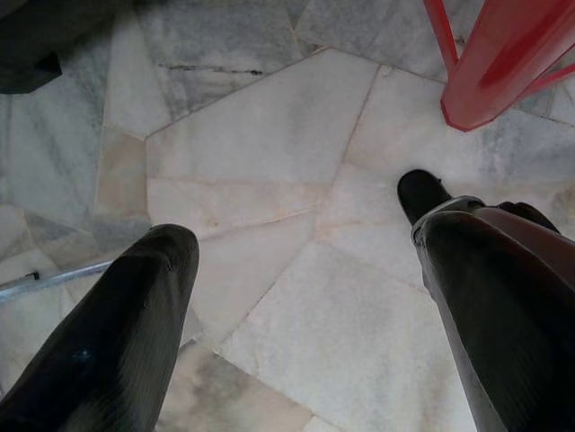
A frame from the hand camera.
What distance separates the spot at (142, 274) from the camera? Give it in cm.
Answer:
I'd estimate 7.0 cm.
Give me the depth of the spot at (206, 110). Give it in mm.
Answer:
Maybe 684 mm.
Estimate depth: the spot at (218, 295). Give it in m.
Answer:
It's roughly 0.727 m from the lens.
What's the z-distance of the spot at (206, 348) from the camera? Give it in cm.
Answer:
75.4 cm from the camera.
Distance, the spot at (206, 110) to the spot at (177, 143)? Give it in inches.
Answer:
Best guess: 3.6 in.
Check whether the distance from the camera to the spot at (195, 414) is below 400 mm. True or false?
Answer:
false
